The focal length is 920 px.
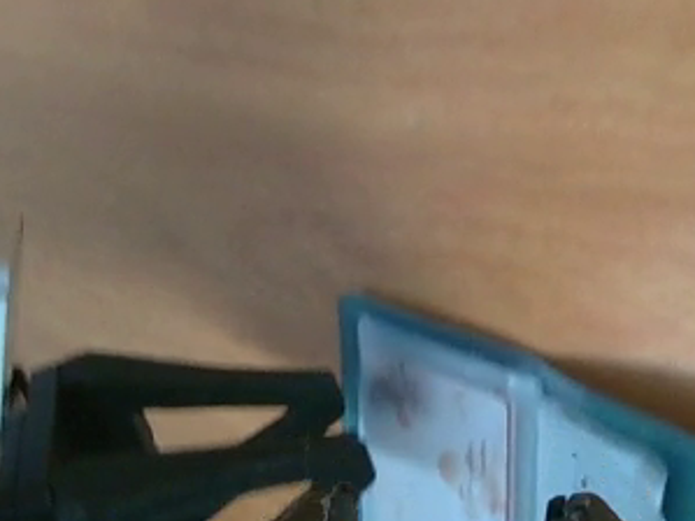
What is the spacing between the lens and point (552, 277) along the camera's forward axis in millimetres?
238

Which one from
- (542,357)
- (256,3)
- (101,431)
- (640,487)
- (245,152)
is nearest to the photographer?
(640,487)

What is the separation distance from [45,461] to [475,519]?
117mm

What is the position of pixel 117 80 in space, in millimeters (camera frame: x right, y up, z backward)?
(-96, 76, -392)

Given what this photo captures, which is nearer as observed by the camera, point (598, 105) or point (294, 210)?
point (598, 105)

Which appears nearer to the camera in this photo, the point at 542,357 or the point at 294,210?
the point at 542,357

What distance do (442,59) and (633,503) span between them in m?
0.125

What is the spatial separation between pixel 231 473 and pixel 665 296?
0.380 feet

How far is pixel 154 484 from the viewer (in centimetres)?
22.8

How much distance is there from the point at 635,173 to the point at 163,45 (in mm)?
212

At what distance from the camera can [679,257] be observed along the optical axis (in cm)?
20.6

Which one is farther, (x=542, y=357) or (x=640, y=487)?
(x=542, y=357)

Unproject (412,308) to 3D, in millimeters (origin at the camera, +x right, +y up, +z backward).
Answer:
(21, -15, -283)

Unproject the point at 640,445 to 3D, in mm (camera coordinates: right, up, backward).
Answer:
(69, -44, -211)

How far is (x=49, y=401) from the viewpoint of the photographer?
0.855 feet

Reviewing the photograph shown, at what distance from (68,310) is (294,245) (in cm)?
21.1

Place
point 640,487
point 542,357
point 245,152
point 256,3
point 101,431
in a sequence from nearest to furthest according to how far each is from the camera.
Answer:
point 640,487, point 542,357, point 101,431, point 256,3, point 245,152

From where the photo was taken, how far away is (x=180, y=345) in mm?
406

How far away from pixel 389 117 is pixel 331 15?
3.8cm

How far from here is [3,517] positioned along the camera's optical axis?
0.224 m

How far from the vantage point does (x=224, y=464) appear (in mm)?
236

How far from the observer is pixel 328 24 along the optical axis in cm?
28.1

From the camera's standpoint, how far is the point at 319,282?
0.317 metres
